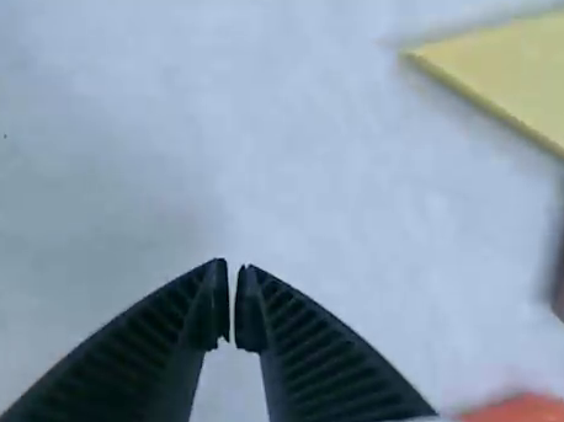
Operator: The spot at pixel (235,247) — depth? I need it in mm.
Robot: about 143 mm
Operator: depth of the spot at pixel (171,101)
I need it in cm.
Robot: about 13.0 cm
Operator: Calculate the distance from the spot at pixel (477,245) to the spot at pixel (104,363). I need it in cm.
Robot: about 9.3 cm
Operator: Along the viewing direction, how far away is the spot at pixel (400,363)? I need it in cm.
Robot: about 15.4 cm
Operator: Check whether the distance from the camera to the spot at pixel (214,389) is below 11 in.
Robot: yes
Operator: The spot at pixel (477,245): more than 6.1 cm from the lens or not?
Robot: yes
